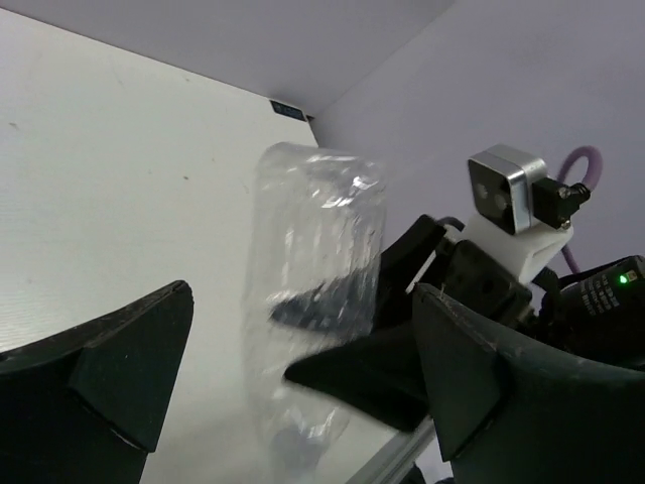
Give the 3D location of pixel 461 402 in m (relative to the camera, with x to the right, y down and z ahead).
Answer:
(0.036, 0.039, 0.097)

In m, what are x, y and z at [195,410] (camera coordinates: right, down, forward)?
(-0.133, 0.182, 0.435)

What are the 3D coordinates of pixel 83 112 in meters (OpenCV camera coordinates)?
(-0.290, -0.167, 0.490)

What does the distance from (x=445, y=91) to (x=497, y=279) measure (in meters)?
0.686

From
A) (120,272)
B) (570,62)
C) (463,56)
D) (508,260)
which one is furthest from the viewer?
(463,56)

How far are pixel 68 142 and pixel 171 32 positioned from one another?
0.821 feet

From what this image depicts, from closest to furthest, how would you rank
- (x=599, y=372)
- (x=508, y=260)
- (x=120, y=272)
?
(x=599, y=372) → (x=508, y=260) → (x=120, y=272)

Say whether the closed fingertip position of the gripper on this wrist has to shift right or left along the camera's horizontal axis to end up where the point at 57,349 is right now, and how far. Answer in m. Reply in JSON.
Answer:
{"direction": "left", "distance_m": 0.049}

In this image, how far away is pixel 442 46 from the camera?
0.783 m

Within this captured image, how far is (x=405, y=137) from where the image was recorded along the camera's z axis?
84.0 cm

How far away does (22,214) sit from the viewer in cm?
39.1

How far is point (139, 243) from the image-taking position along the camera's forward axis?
472 mm

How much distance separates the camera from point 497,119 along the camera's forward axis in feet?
2.397

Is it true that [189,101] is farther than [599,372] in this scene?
Yes

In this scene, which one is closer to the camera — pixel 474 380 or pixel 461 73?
pixel 474 380

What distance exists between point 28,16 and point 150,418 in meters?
0.591

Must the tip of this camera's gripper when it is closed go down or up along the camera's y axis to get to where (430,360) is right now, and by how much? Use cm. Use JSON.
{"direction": "down", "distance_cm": 1.9}

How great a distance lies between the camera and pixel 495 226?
0.761ft

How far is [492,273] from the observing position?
0.209m

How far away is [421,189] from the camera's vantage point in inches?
32.46

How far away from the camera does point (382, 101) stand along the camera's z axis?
0.868m

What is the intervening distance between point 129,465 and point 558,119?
786mm

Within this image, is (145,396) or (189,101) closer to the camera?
(145,396)

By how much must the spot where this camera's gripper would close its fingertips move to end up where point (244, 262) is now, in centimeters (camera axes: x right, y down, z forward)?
(-9.8, 0.8, 43.4)

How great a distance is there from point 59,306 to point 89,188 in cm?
14.5

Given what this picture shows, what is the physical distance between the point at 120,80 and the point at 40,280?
0.321m

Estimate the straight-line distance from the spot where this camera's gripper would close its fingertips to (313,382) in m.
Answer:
0.074
